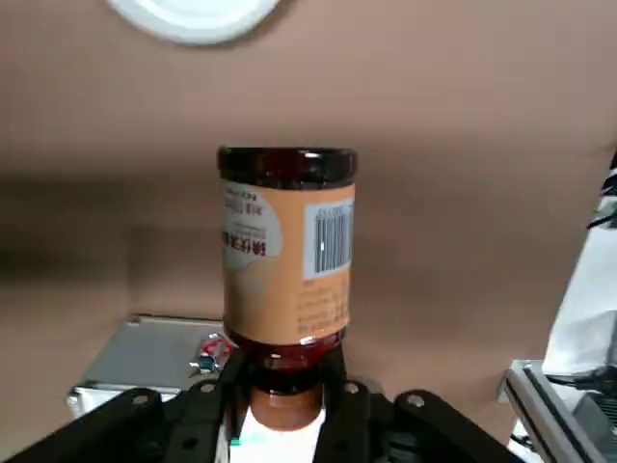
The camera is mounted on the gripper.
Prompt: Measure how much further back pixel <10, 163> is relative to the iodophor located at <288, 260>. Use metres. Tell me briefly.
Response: Roughly 0.275 m.

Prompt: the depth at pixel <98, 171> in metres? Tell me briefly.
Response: The depth is 0.383 m.

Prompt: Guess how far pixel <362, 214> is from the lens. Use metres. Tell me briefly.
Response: 0.397 m.

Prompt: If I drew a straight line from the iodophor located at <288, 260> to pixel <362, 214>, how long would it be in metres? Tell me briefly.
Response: 0.298 m

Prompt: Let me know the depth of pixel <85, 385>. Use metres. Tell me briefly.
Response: That's 0.362 m.

